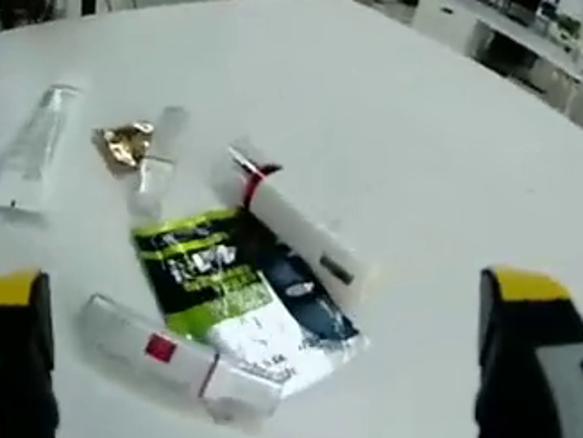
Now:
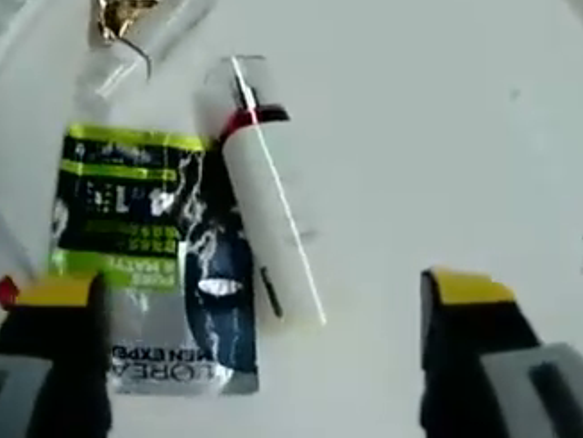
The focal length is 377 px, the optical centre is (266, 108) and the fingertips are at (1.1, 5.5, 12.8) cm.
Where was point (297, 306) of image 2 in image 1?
[357, 266]
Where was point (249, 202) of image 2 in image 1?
[285, 231]
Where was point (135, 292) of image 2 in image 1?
[247, 315]
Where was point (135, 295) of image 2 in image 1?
[249, 318]
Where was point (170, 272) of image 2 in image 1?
[262, 293]
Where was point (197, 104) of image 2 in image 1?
[214, 188]
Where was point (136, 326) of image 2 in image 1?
[263, 338]
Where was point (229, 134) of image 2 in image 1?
[250, 196]
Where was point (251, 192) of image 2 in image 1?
[283, 223]
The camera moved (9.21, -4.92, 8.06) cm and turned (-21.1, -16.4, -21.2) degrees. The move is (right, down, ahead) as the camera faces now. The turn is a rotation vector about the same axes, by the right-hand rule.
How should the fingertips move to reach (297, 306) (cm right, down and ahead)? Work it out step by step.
Match in image 1: (357, 266)
Lens distortion: large, but it mostly cancels out here
Corrected for the turn = (357, 266) rotated by (21.1, 16.4, 21.2) degrees = (425, 169)
Shift in y = 169 − 306 = -137 px
Pixels from centre = 169 − 108 = 61 px
Depth = (focal length × move down − pixels from centre × move ahead) ÷ shift = (377 × (-4.92) − 61 × 8.06) ÷ (-137) = (-1854.84 − 491.66) ÷ (-137) = -2346.5 ÷ (-137) = 17.1 cm
Right of the camera ≈ 1.6 cm
Down from the camera ≈ 10.1 cm
Offset = (right, down, depth) − fingertips = (1.6, 10.1, 17.1) − (1.1, 5.5, 12.8) = (0.5, 4.6, 4.3) cm
Between the fingers? no
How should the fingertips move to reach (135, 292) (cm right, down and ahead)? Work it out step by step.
Match in image 1: (247, 315)
Lens distortion: large, but it mostly cancels out here
Corrected for the turn = (247, 315) rotated by (21.1, 16.4, 21.2) degrees = (309, 162)
Shift in x = 309 − 135 = 174 px
Pixels from centre = 309 − 266 = 43 px
Depth = (focal length × move right − pixels from centre × move ahead) ÷ shift = (377 × 9.21 − 43 × 8.06) ÷ 174 = (3472.17 − 346.58) ÷ 174 = 3125.59 ÷ 174 = 18.0 cm
Right of the camera ≈ -7.2 cm
Down from the camera ≈ 10.2 cm
Offset = (right, down, depth) − fingertips = (-7.2, 10.2, 18.0) − (1.1, 5.5, 12.8) = (-8.3, 4.7, 5.2) cm
Between the fingers? no
